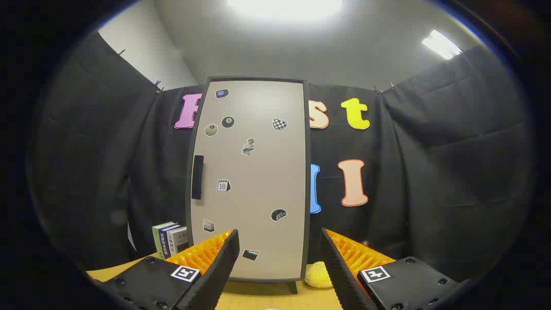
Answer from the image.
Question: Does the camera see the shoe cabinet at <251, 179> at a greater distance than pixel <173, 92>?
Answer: No

